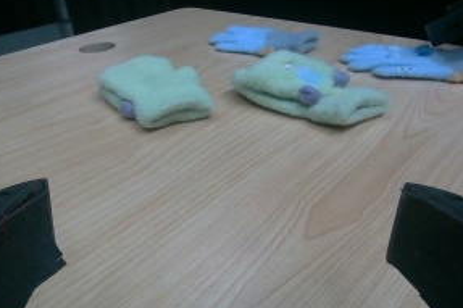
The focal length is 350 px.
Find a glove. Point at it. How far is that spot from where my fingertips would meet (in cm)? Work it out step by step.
Where the fingertips would meet: pixel (218, 205), depth ≈ 11.4 cm
Glove: pixel (249, 41), depth ≈ 42.0 cm
Ahead = object depth − fingertip depth = 42.0 − 11.4 = 30.6 cm
Right of the fingertips ≈ 6.3 cm
Down from the fingertips ≈ -17.8 cm
Distance = √(ahead² + right² + down²) = √(30.6² + 6.3² + (-17.8)²) = 36.0 cm
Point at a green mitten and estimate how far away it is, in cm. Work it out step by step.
Position in the image: (157, 92)
Opposite edges: (109, 100), (199, 81)
Size in the image = √((199 − 109)² + (100 − 81)²) = 92 px
Physical size ≈ 7.9 cm
Depth = focal length × physical size ÷ size in the image = 350 × 7.9 ÷ 92 = 30.1 cm
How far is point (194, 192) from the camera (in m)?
0.21
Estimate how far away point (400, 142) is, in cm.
23.8
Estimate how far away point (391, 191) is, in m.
0.20
